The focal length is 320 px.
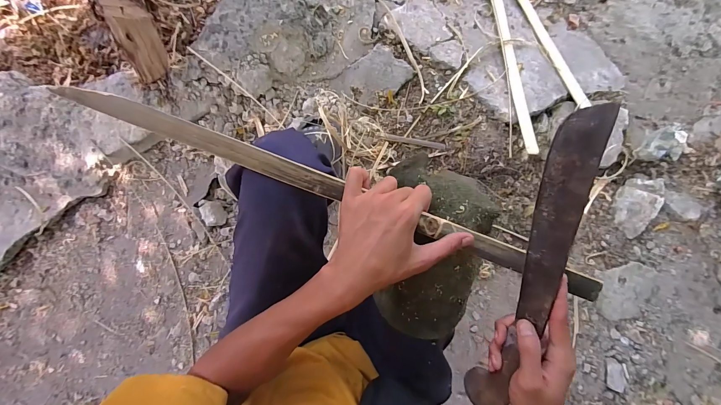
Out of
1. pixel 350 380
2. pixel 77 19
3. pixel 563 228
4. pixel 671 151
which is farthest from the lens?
pixel 77 19

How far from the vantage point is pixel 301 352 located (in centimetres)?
49.5

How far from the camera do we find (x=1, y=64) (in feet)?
3.72

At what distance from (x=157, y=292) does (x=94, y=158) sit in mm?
435

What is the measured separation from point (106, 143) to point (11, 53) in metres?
0.64

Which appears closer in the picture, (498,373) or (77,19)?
(498,373)

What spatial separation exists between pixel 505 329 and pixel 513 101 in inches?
27.83

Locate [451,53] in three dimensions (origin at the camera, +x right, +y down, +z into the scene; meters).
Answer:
(0.260, -0.425, 0.908)

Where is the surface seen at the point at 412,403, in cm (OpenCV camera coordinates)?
(6.3, 24.1, 38.3)

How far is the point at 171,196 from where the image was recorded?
38.53 inches

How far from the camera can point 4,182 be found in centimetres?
100.2

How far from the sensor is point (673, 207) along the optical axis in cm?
91.6

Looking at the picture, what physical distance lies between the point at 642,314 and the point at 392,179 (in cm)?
97.4

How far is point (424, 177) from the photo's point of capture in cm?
40.6

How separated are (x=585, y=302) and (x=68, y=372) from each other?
5.270ft

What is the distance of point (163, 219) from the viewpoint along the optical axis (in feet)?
3.23

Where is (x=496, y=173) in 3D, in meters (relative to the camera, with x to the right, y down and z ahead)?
(0.387, -0.082, 0.907)

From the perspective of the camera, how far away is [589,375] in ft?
2.92

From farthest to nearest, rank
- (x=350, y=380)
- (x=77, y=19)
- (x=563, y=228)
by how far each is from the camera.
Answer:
(x=77, y=19)
(x=350, y=380)
(x=563, y=228)

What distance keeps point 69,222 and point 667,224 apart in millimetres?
1828

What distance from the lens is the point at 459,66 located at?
0.90 m

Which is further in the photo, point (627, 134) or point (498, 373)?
point (627, 134)

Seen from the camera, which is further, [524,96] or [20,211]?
[20,211]
